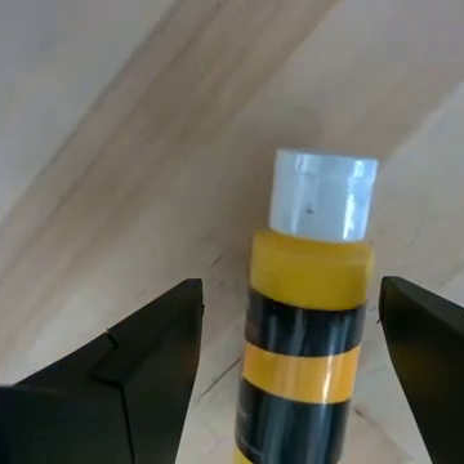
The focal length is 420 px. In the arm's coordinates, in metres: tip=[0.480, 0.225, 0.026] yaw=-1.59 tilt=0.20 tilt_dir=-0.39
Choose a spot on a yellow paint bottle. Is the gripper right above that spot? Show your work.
Yellow paint bottle: pixel (309, 328)
Going straight down, the gripper lands at: (299, 302)
Offset right in the picture ≈ 0.002 m
Offset up in the picture ≈ -0.004 m
Picture right, in the arm's axes = (cos(yaw), sin(yaw)) = (cos(-1.59), sin(-1.59)) = (-0.019, -1.000)
Picture up, in the arm's axes = (-sin(yaw), cos(yaw)) = (1.000, -0.019)
Move = offset right × picture right + offset up × picture up = 0.002 × (-0.019, -1.000) + (-0.004) × (1.000, -0.019) = (-0.004, -0.002) m
Goal = tip + move = (0.480, 0.225) + (-0.004, -0.002) = (0.476, 0.223) m
Distance to move = √((-0.004)² + (-0.002)²) = 0.004 m
Lined up (within 0.02 m)? 0.004 < 0.02, so yes
